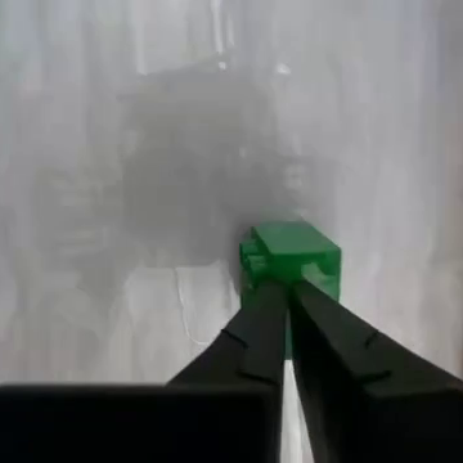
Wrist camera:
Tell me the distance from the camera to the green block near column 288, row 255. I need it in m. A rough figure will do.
Approx. 0.11 meters
